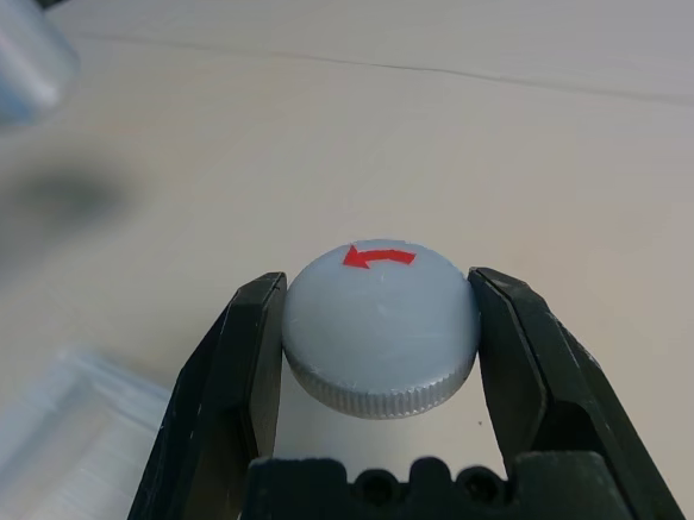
the point at (691, 488) distance from viewpoint (centimeters) ... 17.2
farther item, the point at (367, 350) vs the point at (213, 484) ... point at (367, 350)
the point at (387, 396) to the point at (691, 488) dist (centimeters) ... 14.7
the point at (387, 396) observed depth (centimeters) ... 10.2
dist the point at (420, 351) to the point at (277, 338) (centimeters) ... 3.4
